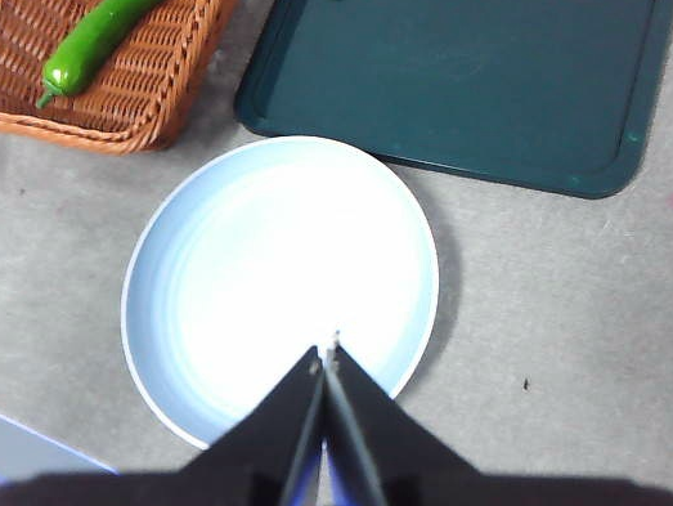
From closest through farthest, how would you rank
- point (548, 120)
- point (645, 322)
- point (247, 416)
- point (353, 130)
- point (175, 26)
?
point (247, 416) → point (645, 322) → point (548, 120) → point (353, 130) → point (175, 26)

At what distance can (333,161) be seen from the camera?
37.8 centimetres

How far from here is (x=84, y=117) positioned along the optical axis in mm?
440

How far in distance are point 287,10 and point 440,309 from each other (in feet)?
0.837

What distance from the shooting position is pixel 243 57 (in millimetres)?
437

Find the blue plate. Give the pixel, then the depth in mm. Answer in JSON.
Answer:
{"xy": [277, 276], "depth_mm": 373}

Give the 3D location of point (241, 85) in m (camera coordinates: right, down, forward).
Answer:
(-0.070, -0.123, 0.423)

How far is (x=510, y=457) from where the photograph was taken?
1.007 feet

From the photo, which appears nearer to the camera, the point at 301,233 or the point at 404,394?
the point at 404,394

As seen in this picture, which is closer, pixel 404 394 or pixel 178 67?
pixel 404 394

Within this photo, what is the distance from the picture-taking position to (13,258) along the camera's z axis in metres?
0.430

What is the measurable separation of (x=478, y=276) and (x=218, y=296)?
16.5 centimetres

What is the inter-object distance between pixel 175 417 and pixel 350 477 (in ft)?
0.902

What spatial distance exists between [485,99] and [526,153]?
0.152ft

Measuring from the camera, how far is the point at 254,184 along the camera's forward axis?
39.9 cm

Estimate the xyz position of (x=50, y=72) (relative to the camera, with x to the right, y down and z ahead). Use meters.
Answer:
(-0.210, -0.133, 0.424)

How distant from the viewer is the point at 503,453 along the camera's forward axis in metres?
0.308

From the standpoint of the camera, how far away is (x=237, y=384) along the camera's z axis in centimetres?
35.6

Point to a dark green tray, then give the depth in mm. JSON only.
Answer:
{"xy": [457, 62], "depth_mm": 386}
